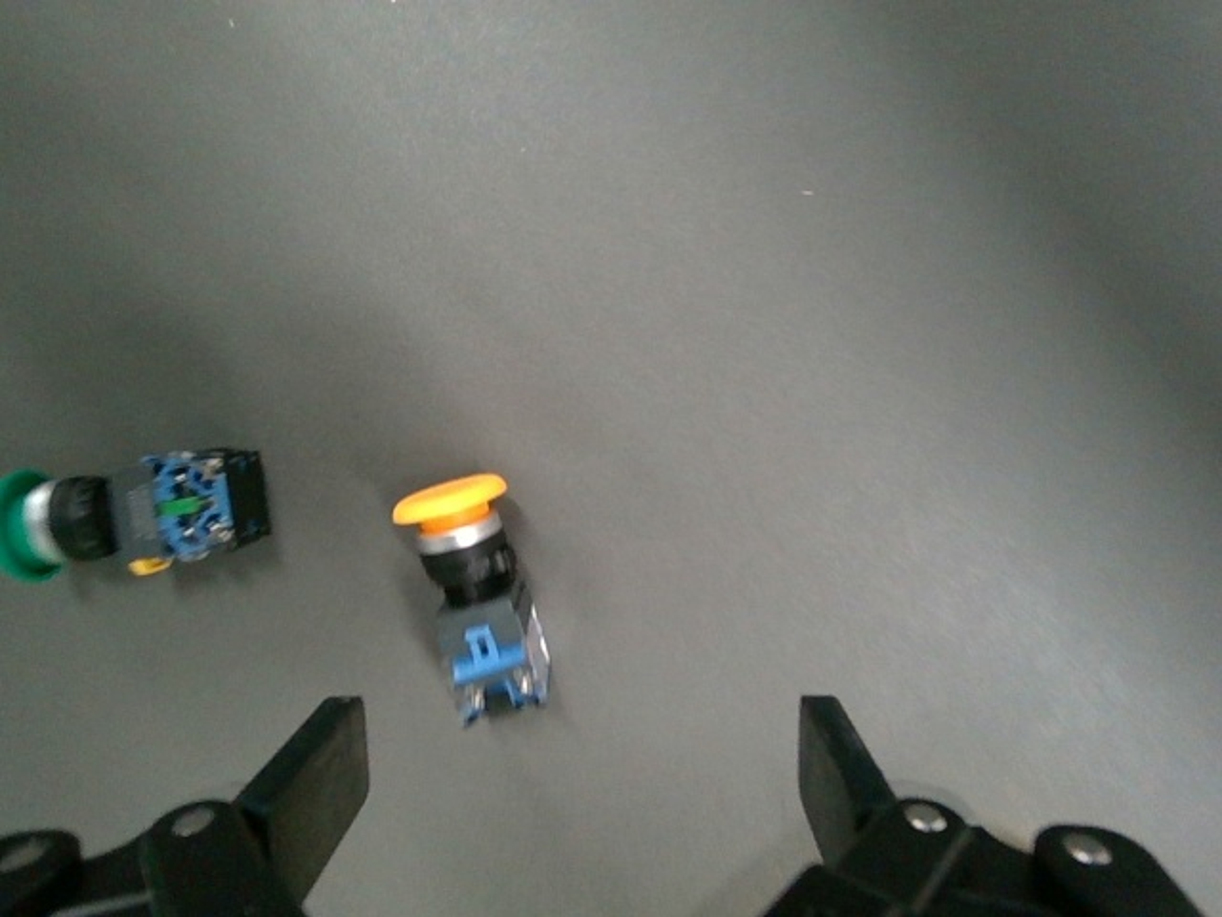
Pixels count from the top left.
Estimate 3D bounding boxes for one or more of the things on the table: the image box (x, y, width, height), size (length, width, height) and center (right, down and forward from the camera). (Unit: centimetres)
yellow push button switch: [391, 474, 117, 61], [3.7, 1.5, 3.9], [-5.4, 1.5, 26.0] cm

